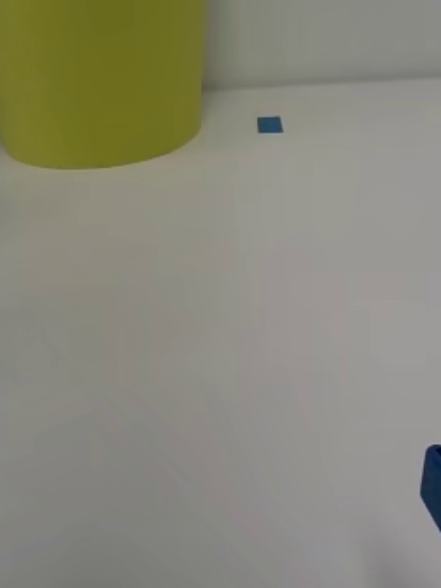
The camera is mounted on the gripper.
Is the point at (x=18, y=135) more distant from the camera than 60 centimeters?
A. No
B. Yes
A

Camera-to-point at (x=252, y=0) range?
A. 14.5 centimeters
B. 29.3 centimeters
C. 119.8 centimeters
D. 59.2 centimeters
D

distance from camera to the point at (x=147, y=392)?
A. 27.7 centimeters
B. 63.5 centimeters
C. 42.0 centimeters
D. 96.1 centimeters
A

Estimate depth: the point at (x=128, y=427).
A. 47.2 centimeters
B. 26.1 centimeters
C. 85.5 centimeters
B

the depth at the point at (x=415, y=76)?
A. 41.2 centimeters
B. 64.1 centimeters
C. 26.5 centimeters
B

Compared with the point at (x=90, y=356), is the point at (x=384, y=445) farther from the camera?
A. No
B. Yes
A

